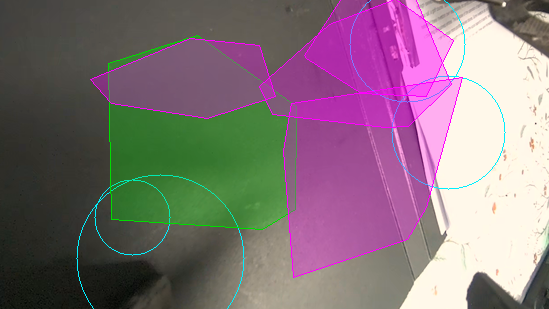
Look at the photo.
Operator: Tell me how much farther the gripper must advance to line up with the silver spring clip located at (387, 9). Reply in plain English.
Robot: Looking down the gripper's axis, the fingertips are behind the silver spring clip located at (387, 9) by 12.1 centimeters.
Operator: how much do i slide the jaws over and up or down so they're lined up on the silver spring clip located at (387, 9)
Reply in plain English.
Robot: To point right at the silver spring clip located at (387, 9), I need to shift 4.3 centimeters right and 6.3 centimeters up.
